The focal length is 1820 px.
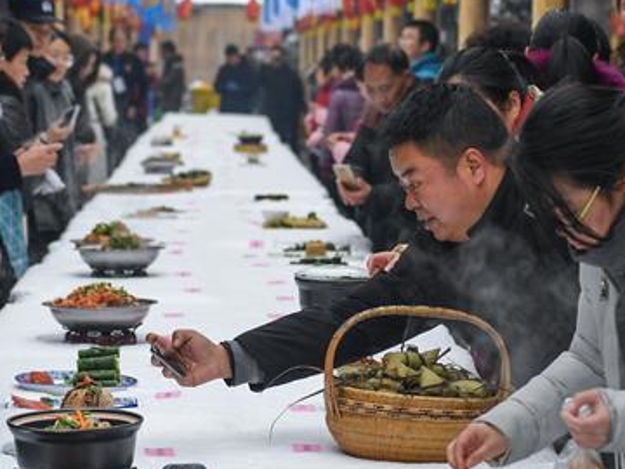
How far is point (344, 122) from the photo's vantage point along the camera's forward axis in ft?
41.9

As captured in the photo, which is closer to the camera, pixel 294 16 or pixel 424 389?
pixel 424 389

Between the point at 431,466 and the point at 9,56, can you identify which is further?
the point at 9,56

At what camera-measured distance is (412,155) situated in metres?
3.69

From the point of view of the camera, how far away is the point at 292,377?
4.01m

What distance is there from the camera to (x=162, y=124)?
2098cm

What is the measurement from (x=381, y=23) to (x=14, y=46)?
1784 centimetres

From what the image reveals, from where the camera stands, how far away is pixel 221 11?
49163 millimetres

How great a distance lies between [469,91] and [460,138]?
0.10 metres

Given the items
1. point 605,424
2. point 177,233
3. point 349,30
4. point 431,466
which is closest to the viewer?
point 605,424

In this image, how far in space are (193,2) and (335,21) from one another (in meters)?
18.3

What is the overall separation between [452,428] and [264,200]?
6.27 meters

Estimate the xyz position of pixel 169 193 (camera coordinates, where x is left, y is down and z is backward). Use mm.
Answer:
(808, -230, -10259)

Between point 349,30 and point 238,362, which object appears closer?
point 238,362

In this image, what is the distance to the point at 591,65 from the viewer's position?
16.2 ft

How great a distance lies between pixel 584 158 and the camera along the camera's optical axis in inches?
113

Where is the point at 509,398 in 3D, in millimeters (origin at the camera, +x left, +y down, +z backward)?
(-349, 290, -3277)

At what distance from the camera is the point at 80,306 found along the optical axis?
481 centimetres

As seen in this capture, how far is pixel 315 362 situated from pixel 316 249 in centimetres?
301

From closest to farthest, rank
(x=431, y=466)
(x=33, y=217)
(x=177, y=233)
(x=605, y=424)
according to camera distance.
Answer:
(x=605, y=424) < (x=431, y=466) < (x=177, y=233) < (x=33, y=217)

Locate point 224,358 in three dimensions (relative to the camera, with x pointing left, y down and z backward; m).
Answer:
(0.18, 0.26, -3.82)

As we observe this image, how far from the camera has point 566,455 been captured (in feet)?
11.5

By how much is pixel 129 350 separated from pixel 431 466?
1.45m
